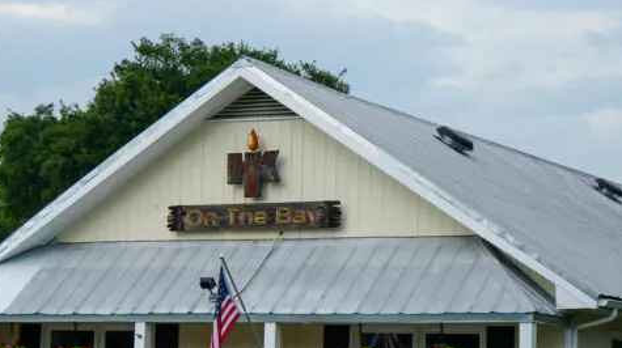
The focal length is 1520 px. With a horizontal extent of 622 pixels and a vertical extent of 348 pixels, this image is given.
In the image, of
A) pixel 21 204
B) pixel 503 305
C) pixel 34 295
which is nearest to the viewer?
pixel 503 305

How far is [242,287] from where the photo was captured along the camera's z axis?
2119 centimetres

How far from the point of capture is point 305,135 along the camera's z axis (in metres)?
22.2

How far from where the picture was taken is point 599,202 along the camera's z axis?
29.7 m

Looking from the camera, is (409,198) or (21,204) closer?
(409,198)

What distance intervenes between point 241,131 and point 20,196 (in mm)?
31429

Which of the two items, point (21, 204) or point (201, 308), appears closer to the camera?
point (201, 308)

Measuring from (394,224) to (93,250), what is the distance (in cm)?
498

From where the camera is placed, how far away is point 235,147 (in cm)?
2270

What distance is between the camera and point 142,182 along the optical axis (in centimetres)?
2345

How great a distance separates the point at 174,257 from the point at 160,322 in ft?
5.31

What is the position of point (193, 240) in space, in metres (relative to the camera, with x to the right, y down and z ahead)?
(-1.78, 1.00, 22.97)

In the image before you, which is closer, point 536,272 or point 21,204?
point 536,272

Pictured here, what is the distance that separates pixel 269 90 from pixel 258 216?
1855 mm

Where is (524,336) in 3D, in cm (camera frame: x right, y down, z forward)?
(262, 200, 1880)

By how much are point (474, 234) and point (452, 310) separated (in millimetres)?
1944

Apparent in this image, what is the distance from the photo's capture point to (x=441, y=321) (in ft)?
62.7

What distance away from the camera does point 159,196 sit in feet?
76.4

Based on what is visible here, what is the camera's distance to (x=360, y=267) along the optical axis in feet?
68.4

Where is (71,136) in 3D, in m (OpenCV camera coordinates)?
(-8.10, -1.26, 51.36)

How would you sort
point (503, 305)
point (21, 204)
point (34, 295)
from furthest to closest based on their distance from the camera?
point (21, 204) → point (34, 295) → point (503, 305)

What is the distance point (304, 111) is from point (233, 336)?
3548 mm

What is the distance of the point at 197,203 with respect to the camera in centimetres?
2297
